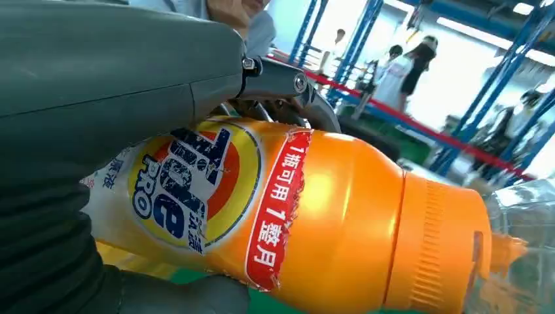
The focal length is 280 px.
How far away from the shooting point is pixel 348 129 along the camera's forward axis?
87.0 cm

